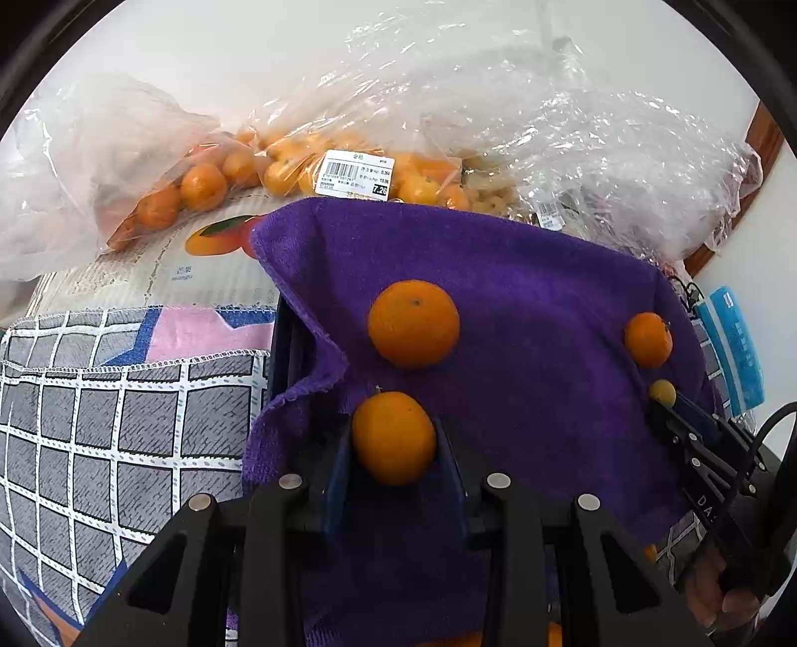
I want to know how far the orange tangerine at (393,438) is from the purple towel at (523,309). approx. 13.3 cm
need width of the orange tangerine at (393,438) approx. 2.9 cm
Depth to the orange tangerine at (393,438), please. approx. 9.8 cm
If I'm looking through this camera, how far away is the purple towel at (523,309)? approx. 18.5 cm
